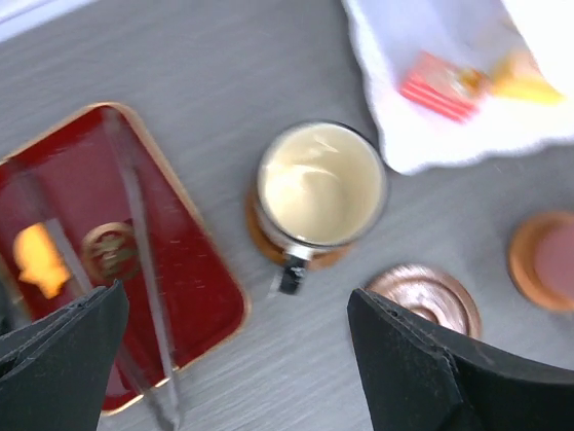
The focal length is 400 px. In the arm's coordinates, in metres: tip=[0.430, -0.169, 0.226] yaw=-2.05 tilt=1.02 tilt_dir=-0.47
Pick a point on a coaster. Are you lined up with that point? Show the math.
Coaster: pixel (428, 292)
Going straight down, the gripper lands at: (243, 304)
Error right in the picture ≈ 0.162 m
Error up in the picture ≈ 0.011 m
Picture right, in the arm's axes = (cos(yaw), sin(yaw)) = (cos(-2.05), sin(-2.05)) = (-0.461, -0.887)
Picture up, in the arm's axes = (-sin(yaw), cos(yaw)) = (0.887, -0.461)
Move = error right × picture right + error up × picture up = 0.162 × (-0.461, -0.887) + 0.011 × (0.887, -0.461) = (-0.065, -0.149) m
New position = tip + move = (0.430, -0.169) + (-0.065, -0.149) = (0.365, -0.318) m
Distance to move = √((-0.065)² + (-0.149)²) = 0.163 m
Lined up (within 0.02 m)? 0.163 ≥ 0.02, so no
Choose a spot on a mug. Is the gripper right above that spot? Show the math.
Mug: pixel (321, 180)
Going straight down, the gripper lands at: (243, 304)
Error right in the picture ≈ 0.066 m
Error up in the picture ≈ 0.103 m
Picture right, in the arm's axes = (cos(yaw), sin(yaw)) = (cos(-2.05), sin(-2.05)) = (-0.461, -0.887)
Picture up, in the arm's axes = (-sin(yaw), cos(yaw)) = (0.887, -0.461)
Move = error right × picture right + error up × picture up = 0.066 × (-0.461, -0.887) + 0.103 × (0.887, -0.461) = (0.061, -0.106) m
New position = tip + move = (0.430, -0.169) + (0.061, -0.106) = (0.491, -0.275) m
Distance to move = √(0.061² + (-0.106)²) = 0.122 m
Lined up (within 0.02 m)? 0.122 ≥ 0.02, so no
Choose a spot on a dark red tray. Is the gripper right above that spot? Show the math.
Dark red tray: pixel (73, 164)
Going straight down, the gripper lands at: (243, 304)
Error right in the picture ≈ -0.156 m
Error up in the picture ≈ 0.127 m
Picture right, in the arm's axes = (cos(yaw), sin(yaw)) = (cos(-2.05), sin(-2.05)) = (-0.461, -0.887)
Picture up, in the arm's axes = (-sin(yaw), cos(yaw)) = (0.887, -0.461)
Move = error right × picture right + error up × picture up = -0.156 × (-0.461, -0.887) + 0.127 × (0.887, -0.461) = (0.185, 0.080) m
New position = tip + move = (0.430, -0.169) + (0.185, 0.080) = (0.615, -0.089) m
Distance to move = √(0.185² + 0.080²) = 0.202 m
Lined up (within 0.02 m)? 0.202 ≥ 0.02, so no
